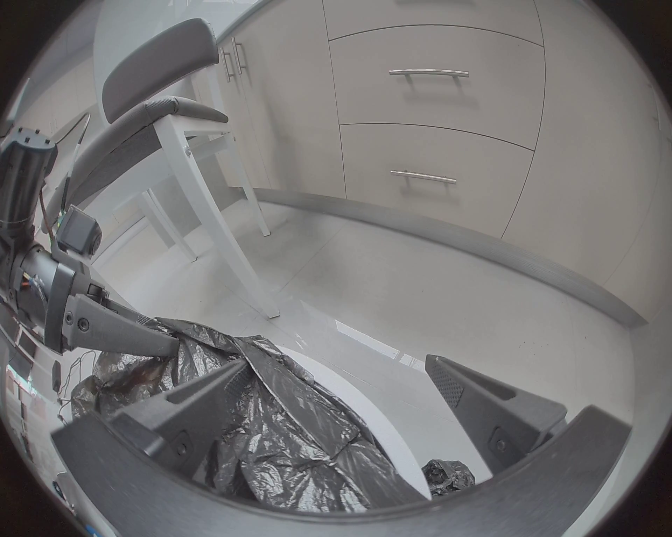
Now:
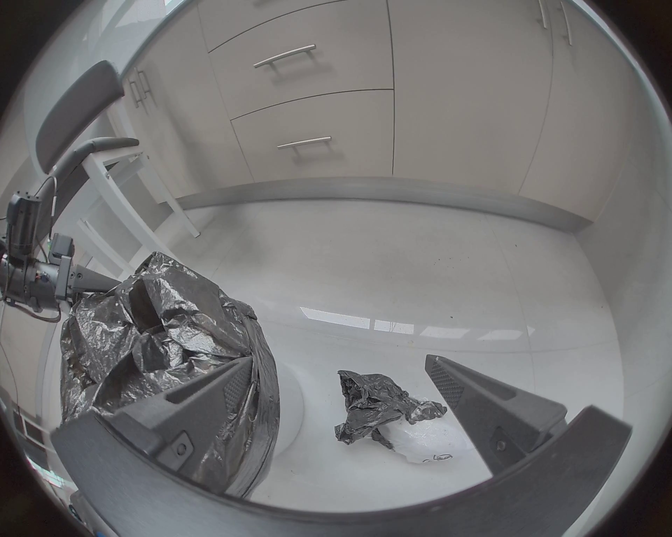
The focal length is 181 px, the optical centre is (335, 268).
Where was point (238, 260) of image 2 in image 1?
[315, 282]
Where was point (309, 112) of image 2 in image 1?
[438, 145]
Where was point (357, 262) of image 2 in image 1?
[449, 326]
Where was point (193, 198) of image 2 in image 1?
[268, 193]
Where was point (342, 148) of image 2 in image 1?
[460, 194]
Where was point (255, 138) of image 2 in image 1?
[364, 154]
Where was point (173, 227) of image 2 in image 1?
[240, 216]
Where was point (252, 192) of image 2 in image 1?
[337, 205]
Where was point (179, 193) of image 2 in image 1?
[256, 183]
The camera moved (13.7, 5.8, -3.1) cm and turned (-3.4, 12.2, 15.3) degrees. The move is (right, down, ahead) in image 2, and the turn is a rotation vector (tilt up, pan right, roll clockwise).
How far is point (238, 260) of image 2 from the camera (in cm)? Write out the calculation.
Same point in image 1: (315, 282)
Lens distortion: too large to triangulate
Estimated depth ≈ 48.9 cm
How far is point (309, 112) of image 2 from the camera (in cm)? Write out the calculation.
Same point in image 1: (438, 145)
Lens distortion: too large to triangulate
Estimated depth ≈ 35.5 cm
